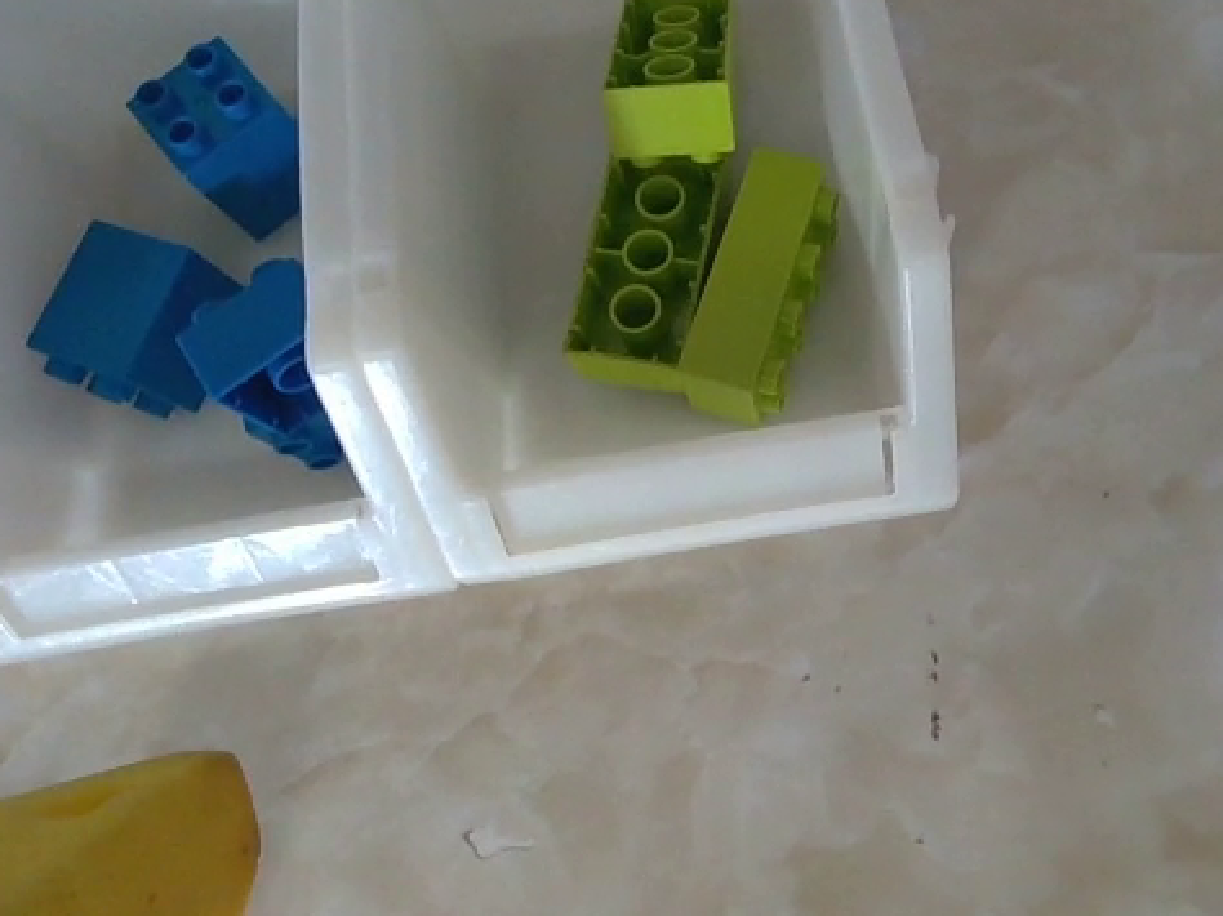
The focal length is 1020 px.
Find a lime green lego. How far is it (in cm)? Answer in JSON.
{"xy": [744, 339], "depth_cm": 24.7}
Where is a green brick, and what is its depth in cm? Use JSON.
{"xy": [654, 228], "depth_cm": 27.1}
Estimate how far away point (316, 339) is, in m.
0.206
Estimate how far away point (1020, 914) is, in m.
0.235
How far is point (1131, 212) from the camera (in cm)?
28.3
